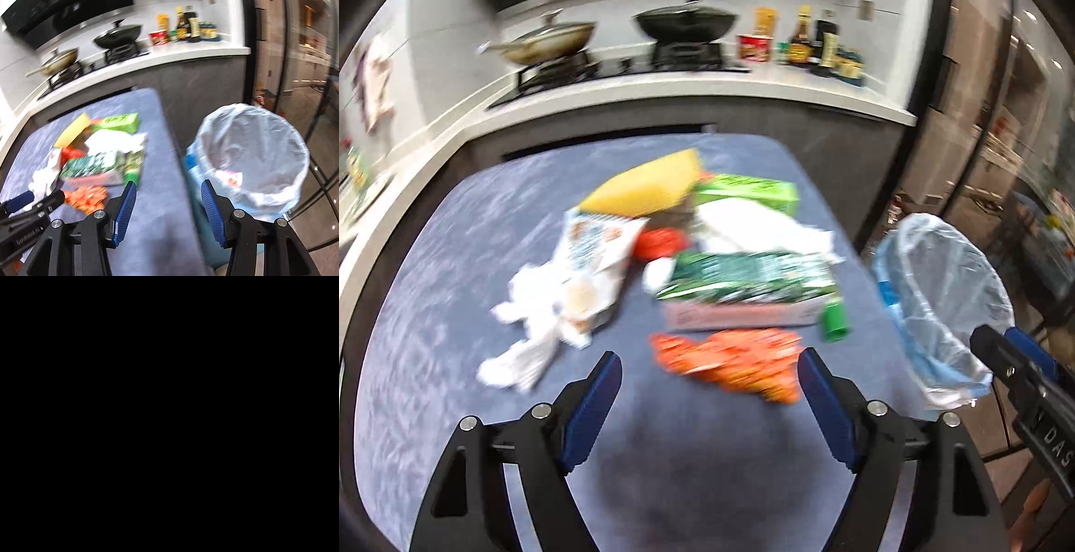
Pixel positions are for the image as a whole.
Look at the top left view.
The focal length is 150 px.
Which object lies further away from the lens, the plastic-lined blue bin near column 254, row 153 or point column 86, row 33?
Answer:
Probably point column 86, row 33.
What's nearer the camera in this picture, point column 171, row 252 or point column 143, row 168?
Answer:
I'd say point column 171, row 252.
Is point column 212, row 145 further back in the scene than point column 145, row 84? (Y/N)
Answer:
N
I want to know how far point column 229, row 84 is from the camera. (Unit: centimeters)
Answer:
Close to 82.4 cm.
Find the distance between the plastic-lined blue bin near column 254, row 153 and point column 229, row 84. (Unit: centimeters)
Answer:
Roughly 56.0 cm.
